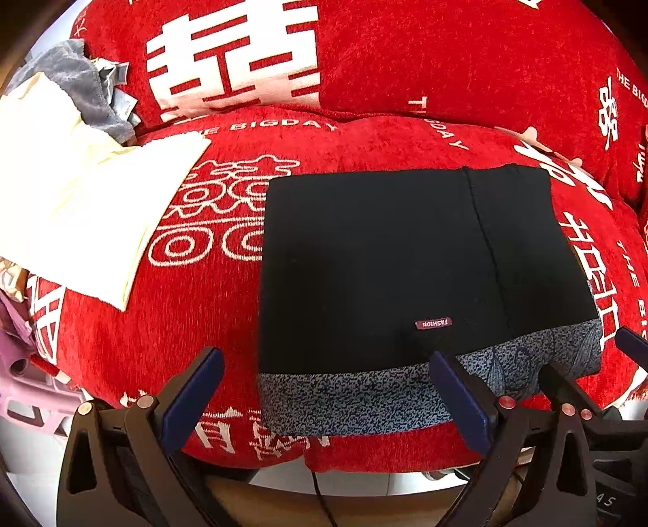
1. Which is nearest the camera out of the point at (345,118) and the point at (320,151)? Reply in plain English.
The point at (320,151).
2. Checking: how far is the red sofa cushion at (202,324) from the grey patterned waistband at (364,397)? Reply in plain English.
150 millimeters or so.
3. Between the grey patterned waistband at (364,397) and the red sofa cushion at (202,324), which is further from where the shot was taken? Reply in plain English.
My answer is the red sofa cushion.
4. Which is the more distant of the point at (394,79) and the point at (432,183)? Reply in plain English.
Looks like the point at (394,79).
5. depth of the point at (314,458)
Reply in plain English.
Looks like 184 millimeters.
